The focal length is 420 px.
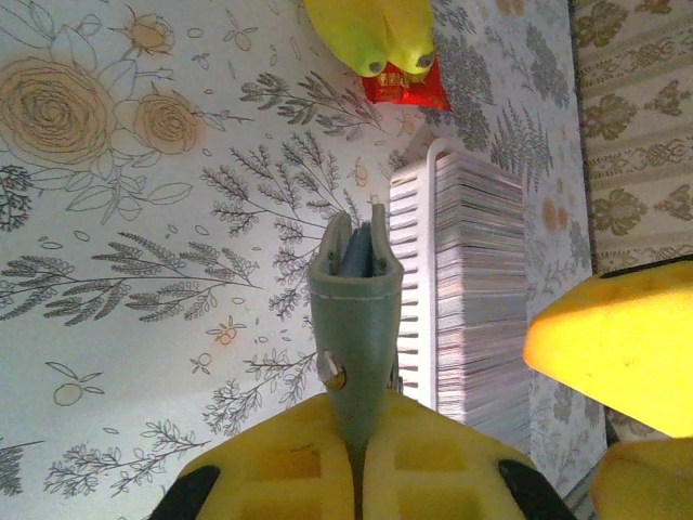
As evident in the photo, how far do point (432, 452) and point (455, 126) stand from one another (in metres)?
0.325

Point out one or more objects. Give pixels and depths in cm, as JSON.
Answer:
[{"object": "red packet", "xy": [406, 88], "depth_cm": 28.2}, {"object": "card holder", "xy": [356, 309], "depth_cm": 6.4}, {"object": "yellow-green toy", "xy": [374, 33], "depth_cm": 20.0}, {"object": "credit cards", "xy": [482, 282], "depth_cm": 25.0}, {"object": "long white tray", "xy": [432, 174], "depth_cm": 25.1}]

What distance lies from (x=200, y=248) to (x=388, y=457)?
0.150m

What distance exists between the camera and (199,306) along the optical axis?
0.618ft

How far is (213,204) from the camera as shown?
0.197 m

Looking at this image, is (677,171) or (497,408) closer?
(497,408)

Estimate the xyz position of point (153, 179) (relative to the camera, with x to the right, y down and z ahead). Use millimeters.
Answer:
(-84, -35, 179)

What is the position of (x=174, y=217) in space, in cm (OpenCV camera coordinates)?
(-7.7, -1.9, 18.4)

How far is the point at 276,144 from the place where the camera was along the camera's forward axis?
22.4cm

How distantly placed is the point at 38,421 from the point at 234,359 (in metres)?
0.076

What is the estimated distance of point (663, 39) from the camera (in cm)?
56.5

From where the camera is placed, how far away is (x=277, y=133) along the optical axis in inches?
8.88

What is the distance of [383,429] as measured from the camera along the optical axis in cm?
7.4

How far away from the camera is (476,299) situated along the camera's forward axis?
9.61 inches

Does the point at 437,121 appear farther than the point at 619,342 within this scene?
Yes

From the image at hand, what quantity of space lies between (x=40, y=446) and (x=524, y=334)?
0.264 meters

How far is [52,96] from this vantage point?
0.156 metres

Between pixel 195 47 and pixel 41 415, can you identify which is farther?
pixel 195 47
